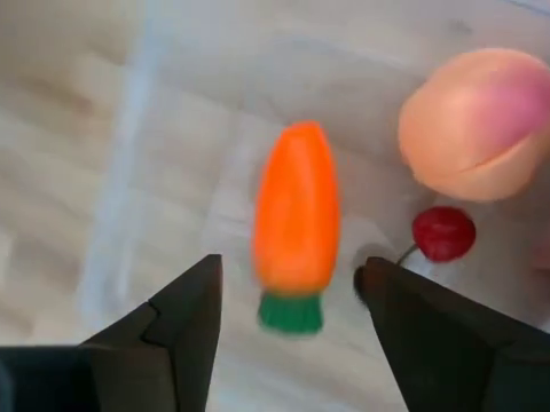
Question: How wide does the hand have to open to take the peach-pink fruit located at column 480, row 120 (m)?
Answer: Looks like 0.05m.

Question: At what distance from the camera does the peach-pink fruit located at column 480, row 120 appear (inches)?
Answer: Depth: 5in.

